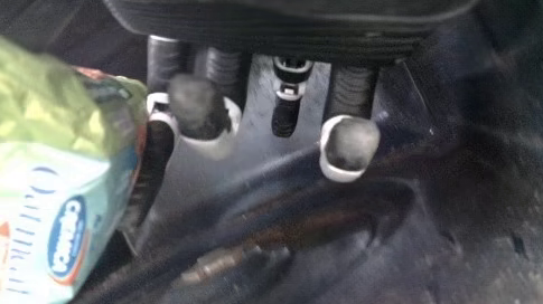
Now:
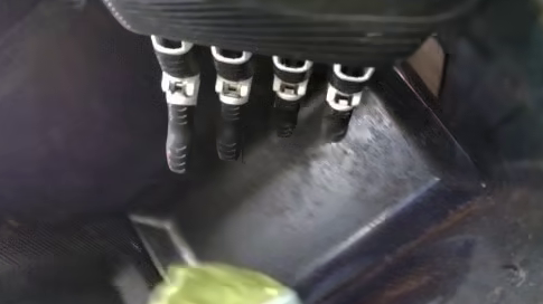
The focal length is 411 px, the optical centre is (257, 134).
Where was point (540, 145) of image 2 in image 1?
[507, 115]
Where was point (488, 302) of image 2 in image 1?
[417, 270]
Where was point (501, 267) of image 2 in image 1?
[436, 232]
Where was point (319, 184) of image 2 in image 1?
[265, 93]
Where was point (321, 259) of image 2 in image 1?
[254, 169]
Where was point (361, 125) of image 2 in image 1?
hidden
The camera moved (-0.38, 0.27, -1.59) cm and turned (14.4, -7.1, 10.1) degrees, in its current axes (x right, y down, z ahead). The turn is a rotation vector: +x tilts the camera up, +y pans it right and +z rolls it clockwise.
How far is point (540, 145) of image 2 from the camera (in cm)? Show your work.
Same point in image 1: (507, 115)
Lens distortion: too large to triangulate
Depth by eye ~ 12.1 cm
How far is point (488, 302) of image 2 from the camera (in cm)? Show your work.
Same point in image 1: (417, 270)
Lens distortion: too large to triangulate
Depth by eye ~ 9.9 cm
